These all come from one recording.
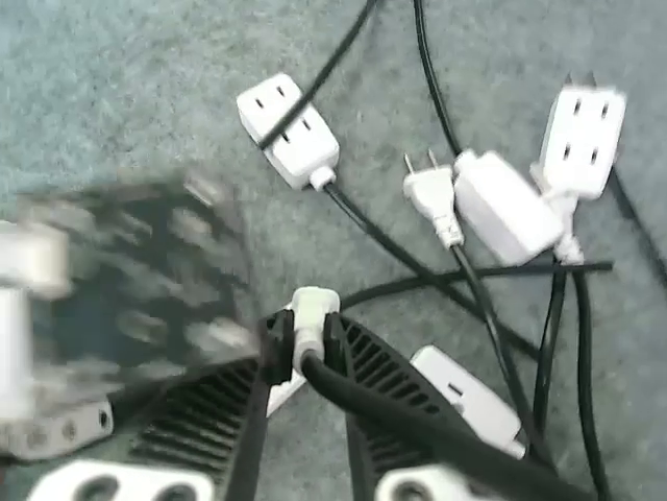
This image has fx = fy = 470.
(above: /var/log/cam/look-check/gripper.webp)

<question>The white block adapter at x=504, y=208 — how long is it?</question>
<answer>55 millimetres</answer>
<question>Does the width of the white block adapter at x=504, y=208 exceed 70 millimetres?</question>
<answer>nope</answer>
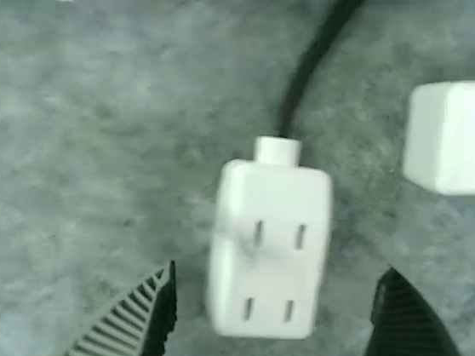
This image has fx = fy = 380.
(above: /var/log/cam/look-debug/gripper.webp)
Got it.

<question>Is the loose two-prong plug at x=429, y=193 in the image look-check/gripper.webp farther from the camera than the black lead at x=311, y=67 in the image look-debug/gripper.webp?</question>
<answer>yep</answer>
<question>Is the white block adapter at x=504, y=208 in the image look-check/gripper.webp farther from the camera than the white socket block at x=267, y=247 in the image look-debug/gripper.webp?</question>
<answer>yep</answer>
